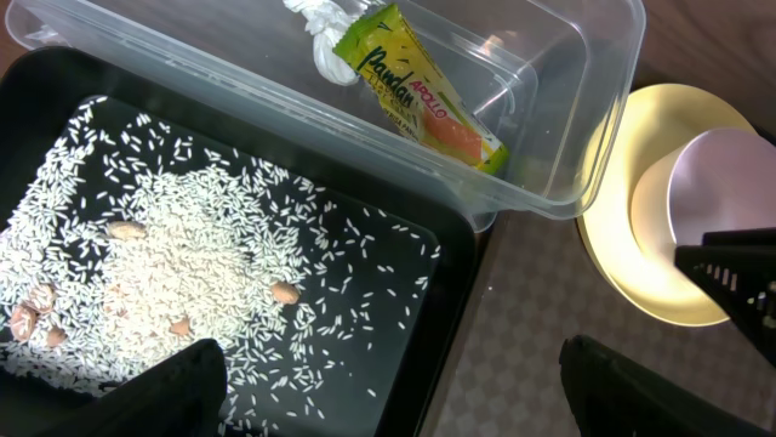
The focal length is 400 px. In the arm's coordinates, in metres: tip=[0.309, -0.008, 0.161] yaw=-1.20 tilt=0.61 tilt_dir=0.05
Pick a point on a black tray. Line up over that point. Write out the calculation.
Black tray: pixel (55, 77)
Where the gripper would land: (331, 299)
Gap right in the picture ≈ -0.159 m
Gap up in the picture ≈ 0.125 m
Picture right, in the arm's axes = (cos(yaw), sin(yaw)) = (cos(-1.20), sin(-1.20)) = (0.362, -0.932)
Picture up, in the arm's axes = (-sin(yaw), cos(yaw)) = (0.932, 0.362)
Move = gap right × picture right + gap up × picture up = -0.159 × (0.362, -0.932) + 0.125 × (0.932, 0.362) = (0.059, 0.193) m
Target = tip + move = (0.309, -0.008) + (0.059, 0.193) = (0.368, 0.185) m
Length of the move = √(0.059² + 0.193²) = 0.202 m
Lined up before moving (within 0.02 m)? 0.202 ≥ 0.02, so no
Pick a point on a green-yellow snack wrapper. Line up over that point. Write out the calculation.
Green-yellow snack wrapper: pixel (381, 50)
Where the gripper would land: (331, 299)
Gap right in the picture ≈ 0.021 m
Gap up in the picture ≈ 0.147 m
Picture right, in the arm's axes = (cos(yaw), sin(yaw)) = (cos(-1.20), sin(-1.20)) = (0.362, -0.932)
Picture up, in the arm's axes = (-sin(yaw), cos(yaw)) = (0.932, 0.362)
Move = gap right × picture right + gap up × picture up = 0.021 × (0.362, -0.932) + 0.147 × (0.932, 0.362) = (0.145, 0.034) m
Target = tip + move = (0.309, -0.008) + (0.145, 0.034) = (0.454, 0.026) m
Length of the move = √(0.145² + 0.034²) = 0.149 m
Lined up before moving (within 0.02 m)? 0.149 ≥ 0.02, so no
